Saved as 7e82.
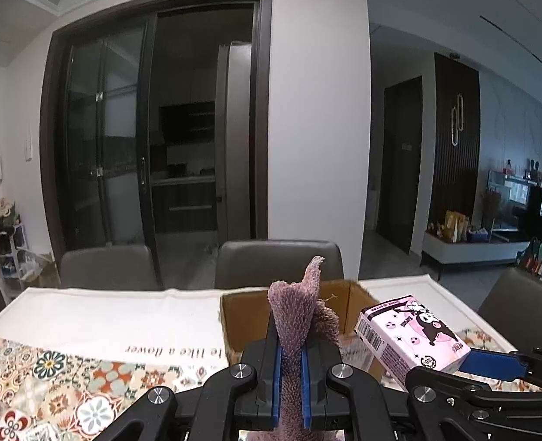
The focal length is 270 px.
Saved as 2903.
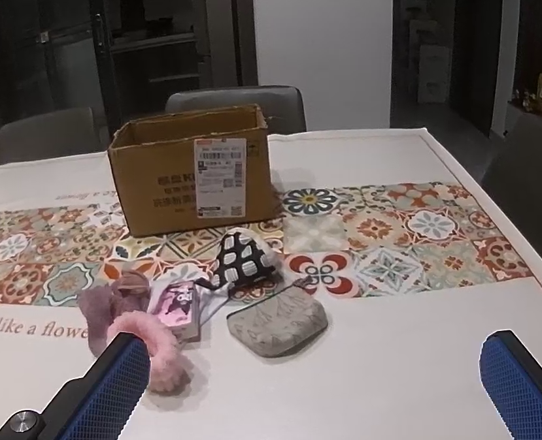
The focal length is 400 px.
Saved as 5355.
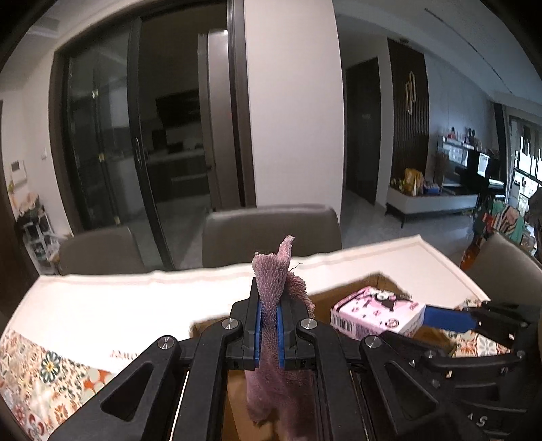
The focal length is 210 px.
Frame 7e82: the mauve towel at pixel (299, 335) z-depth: 0.09m
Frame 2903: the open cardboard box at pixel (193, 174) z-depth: 0.56m
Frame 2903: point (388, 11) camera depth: 1.47m
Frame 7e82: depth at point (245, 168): 1.54m
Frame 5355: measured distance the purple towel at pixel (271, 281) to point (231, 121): 1.26m
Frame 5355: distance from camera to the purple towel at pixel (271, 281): 0.10m
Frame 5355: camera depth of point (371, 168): 2.53m
